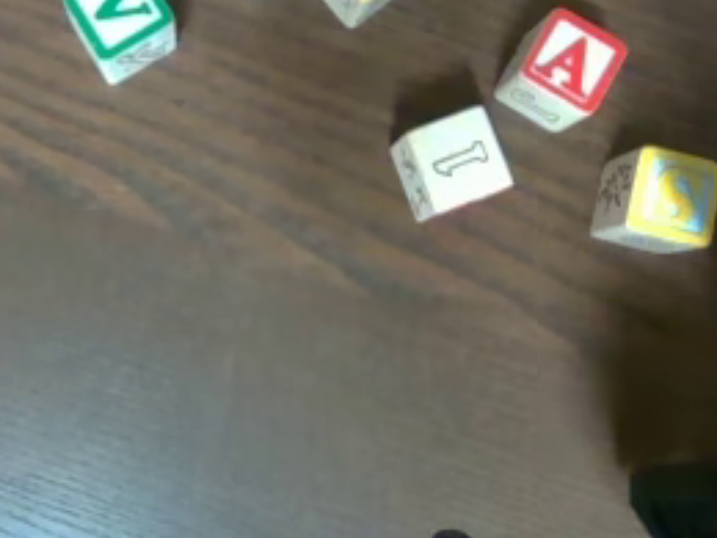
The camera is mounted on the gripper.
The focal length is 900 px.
### Compute the norm of the vector from the block at (569, 64) to the point at (277, 351). (in m)
0.144

### From the viewpoint of this shot, is the point at (51, 23) under 0.1 m away?
No

